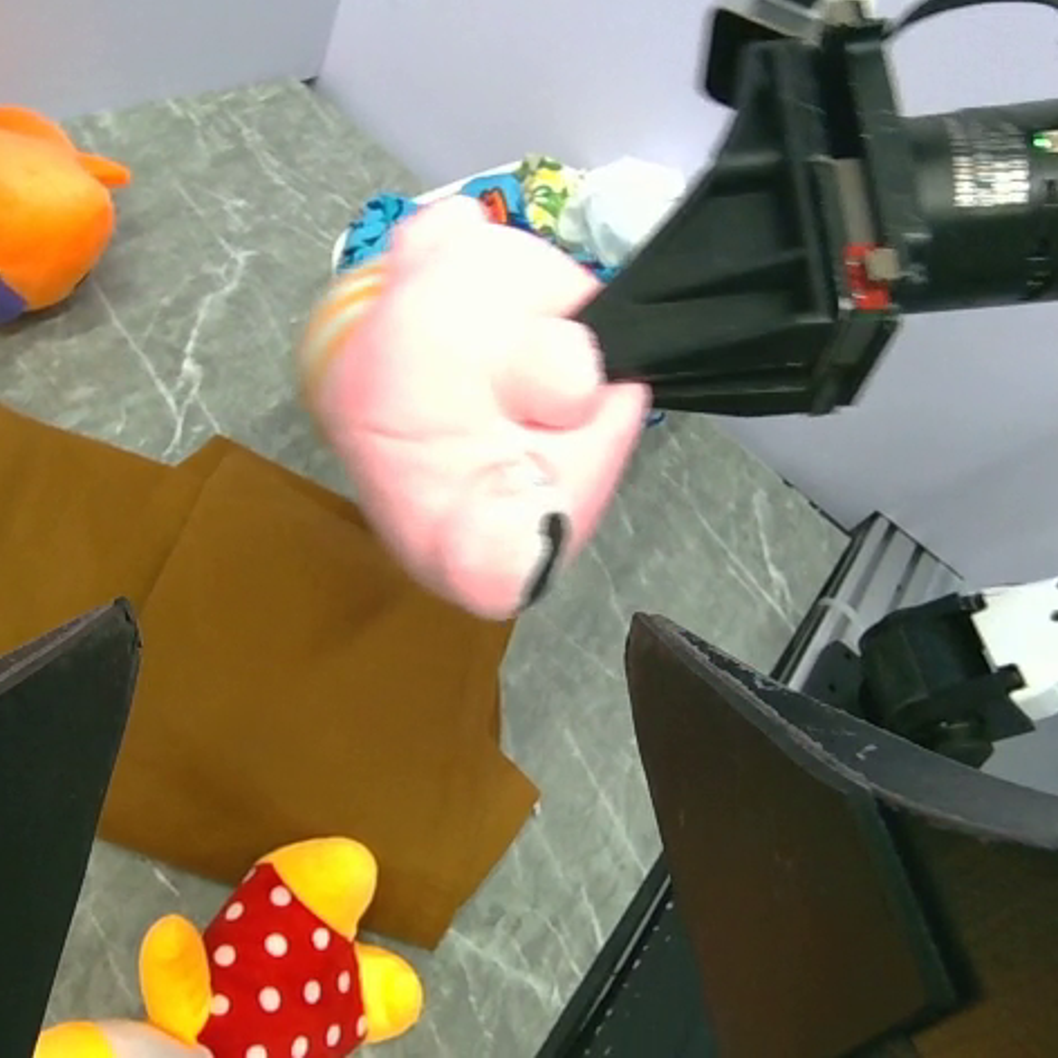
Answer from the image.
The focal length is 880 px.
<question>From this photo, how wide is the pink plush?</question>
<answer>77 millimeters.</answer>
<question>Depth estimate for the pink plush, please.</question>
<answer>237 millimeters.</answer>
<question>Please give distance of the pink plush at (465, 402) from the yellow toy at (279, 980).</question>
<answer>243 millimeters.</answer>
